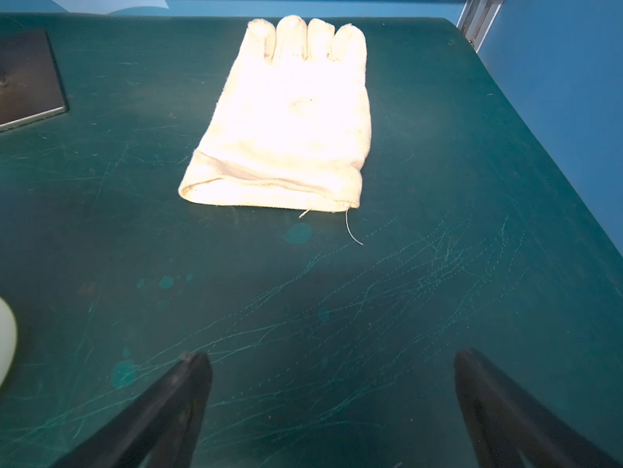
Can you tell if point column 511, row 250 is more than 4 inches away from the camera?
yes
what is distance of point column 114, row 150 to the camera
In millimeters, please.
225 millimeters
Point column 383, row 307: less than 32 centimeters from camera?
yes
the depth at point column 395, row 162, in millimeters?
232 millimeters
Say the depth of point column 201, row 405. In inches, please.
3.7 inches
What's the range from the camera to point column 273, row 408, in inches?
5.5 inches
